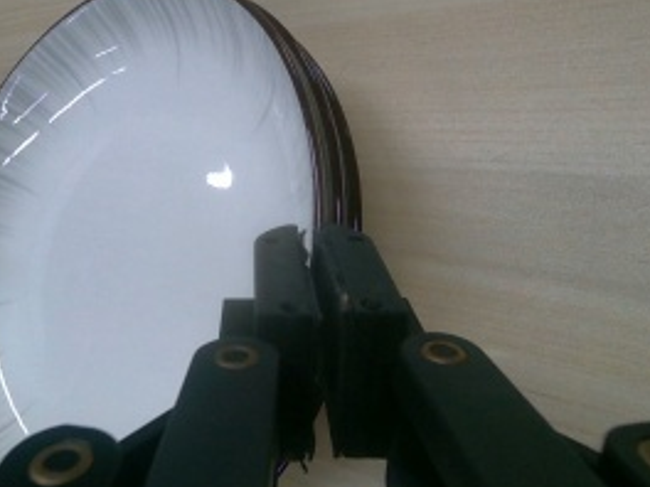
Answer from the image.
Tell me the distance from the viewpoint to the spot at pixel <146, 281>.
Around 19.1 centimeters.
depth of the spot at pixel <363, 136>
I'd say 17.3 centimeters.
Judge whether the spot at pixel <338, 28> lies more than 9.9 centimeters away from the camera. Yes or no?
yes
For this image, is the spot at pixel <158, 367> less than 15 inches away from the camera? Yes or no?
yes
